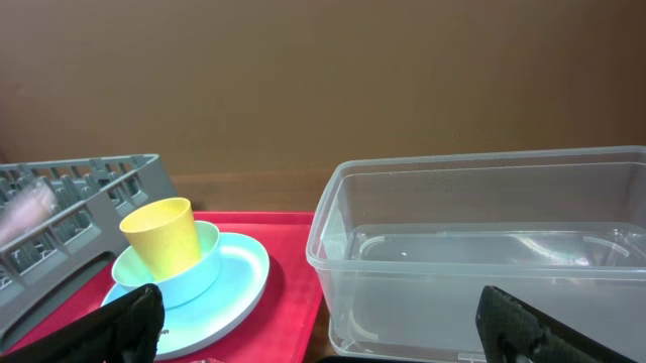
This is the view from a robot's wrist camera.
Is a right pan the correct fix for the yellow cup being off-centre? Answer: No
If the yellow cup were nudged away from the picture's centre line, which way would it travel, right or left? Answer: Left
